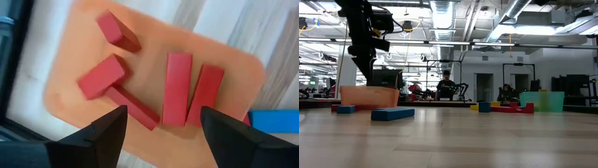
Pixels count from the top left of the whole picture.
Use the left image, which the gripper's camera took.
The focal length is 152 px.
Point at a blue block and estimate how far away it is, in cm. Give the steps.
Pixel: (273, 122)
Endpoints: (273, 109), (273, 133)
Span in the image = 133 - 109 = 24 px
Physical span ≈ 2.7 cm
Distance = focal length * physical span / span in the image = 152 * 2.7 / 24 = 17.1 cm
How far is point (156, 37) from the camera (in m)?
0.20
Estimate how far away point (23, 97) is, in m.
0.24
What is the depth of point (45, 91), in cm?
23.5
